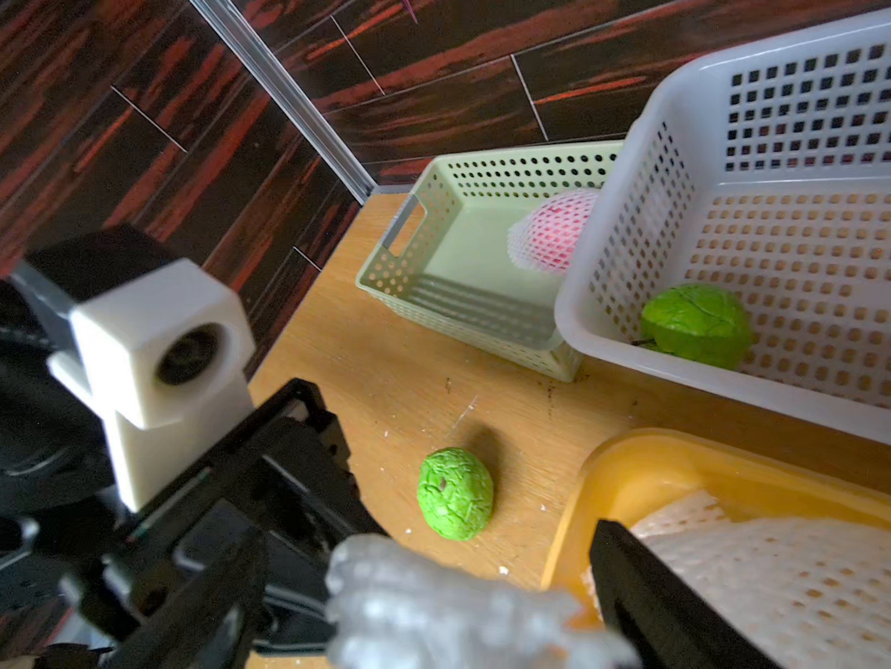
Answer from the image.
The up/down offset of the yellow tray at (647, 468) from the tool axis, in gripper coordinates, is 11 cm down.
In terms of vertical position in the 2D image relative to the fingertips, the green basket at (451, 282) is further up.
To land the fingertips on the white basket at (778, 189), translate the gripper 30 cm to the right, 5 cm up and 28 cm forward.
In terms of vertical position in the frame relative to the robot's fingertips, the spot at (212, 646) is further down.
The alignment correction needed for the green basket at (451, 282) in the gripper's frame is 3 cm to the right and 8 cm down.
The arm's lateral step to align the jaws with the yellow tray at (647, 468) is 16 cm to the right.
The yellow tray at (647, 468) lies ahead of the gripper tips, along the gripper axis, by 13 cm.
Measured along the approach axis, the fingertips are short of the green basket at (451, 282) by 41 cm.
